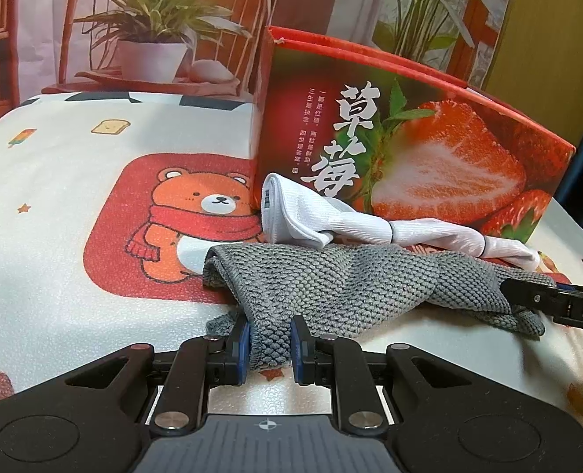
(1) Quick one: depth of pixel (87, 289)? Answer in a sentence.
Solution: That's 15.8 cm.
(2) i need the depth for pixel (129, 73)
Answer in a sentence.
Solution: That's 51.4 cm.
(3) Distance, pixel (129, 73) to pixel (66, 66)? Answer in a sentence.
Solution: I get 14.2 cm.
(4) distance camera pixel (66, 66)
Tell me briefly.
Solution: About 47.0 cm from the camera.
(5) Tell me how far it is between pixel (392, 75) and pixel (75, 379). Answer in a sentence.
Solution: I'd say 21.7 cm.
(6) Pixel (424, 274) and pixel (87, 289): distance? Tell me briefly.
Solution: Somewhere around 19.2 cm.
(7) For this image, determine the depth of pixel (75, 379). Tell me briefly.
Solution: 6.5 cm or so.
